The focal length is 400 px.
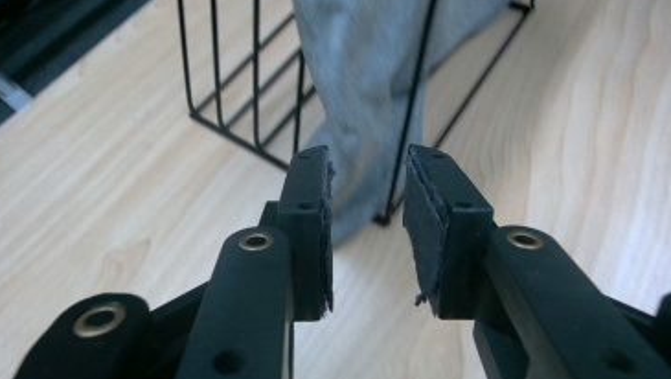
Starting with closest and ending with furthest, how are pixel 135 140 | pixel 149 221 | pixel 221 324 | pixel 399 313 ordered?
1. pixel 221 324
2. pixel 399 313
3. pixel 149 221
4. pixel 135 140

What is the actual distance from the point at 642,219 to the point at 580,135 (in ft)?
0.181

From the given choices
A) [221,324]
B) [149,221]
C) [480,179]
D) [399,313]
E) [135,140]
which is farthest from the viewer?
[135,140]

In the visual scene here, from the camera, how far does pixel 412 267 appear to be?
0.201 metres

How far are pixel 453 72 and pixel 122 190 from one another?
23.0 cm

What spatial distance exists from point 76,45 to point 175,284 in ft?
5.325

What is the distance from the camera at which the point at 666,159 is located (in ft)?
0.679

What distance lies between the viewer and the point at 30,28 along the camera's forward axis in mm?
1566

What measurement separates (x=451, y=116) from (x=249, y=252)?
7.84 inches

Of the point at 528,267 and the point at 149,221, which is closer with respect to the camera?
the point at 528,267

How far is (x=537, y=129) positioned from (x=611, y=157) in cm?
4.0

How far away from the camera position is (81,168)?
0.275 m

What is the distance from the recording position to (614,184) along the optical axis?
20.5 cm

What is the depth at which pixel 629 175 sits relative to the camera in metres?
0.206

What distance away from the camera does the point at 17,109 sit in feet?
4.306

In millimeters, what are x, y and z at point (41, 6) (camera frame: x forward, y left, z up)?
(1639, 1222, 761)

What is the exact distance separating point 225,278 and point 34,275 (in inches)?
9.43

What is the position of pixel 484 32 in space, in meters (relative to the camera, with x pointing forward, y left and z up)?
(0.272, -0.103, 0.109)

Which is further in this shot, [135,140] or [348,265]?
[135,140]

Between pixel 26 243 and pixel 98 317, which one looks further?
pixel 26 243

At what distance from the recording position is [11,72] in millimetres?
1435

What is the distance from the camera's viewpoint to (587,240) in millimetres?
194

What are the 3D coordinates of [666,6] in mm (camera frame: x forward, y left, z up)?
(258, -218, 121)
